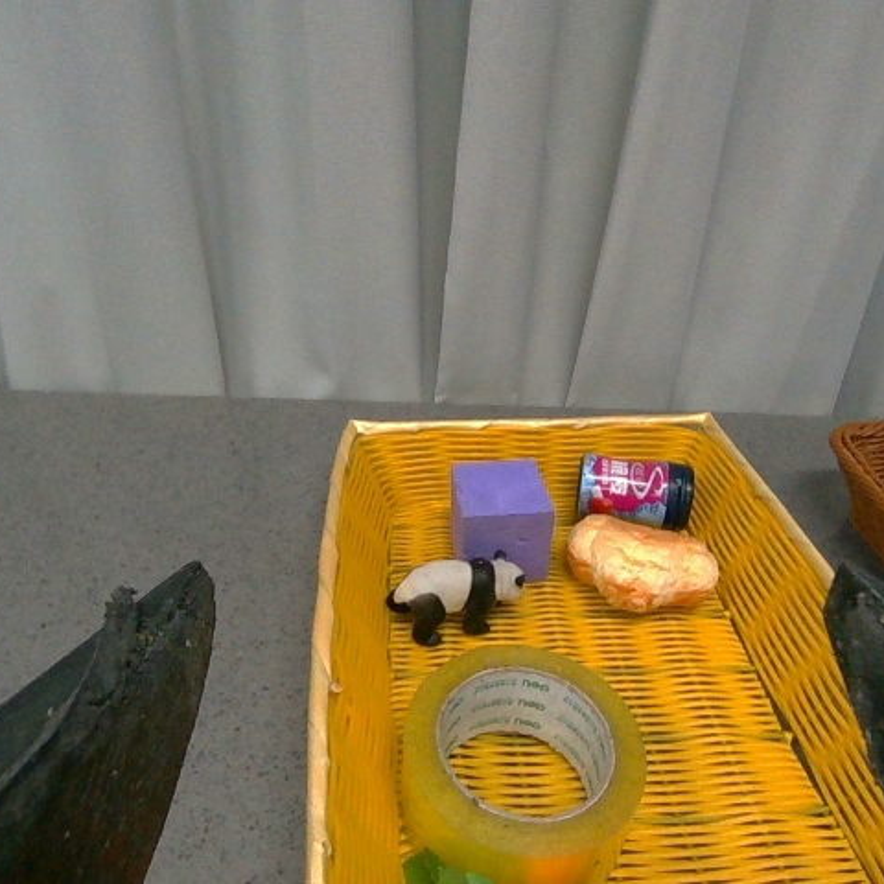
1. gripper has to go left to reach the yellow tray at (759,737)? Write 1 for yes and 0 for no.
0
2. In the gripper's own coordinates, how far up or down is the yellow tray at (759,737) from its approach axis (centimeters)? Round it. Digits only. Use signs: + is down.
27
